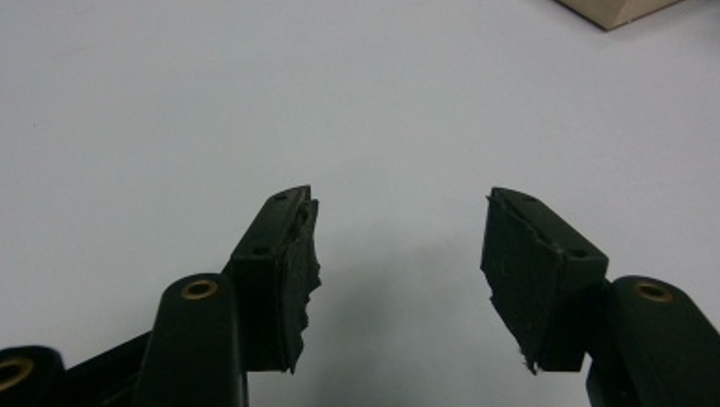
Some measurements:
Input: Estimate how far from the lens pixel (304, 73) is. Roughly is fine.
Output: 226 mm
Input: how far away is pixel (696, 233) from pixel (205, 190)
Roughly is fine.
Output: 211 mm
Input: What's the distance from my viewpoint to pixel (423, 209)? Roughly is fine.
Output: 173 mm
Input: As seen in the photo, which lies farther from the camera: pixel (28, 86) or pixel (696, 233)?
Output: pixel (28, 86)
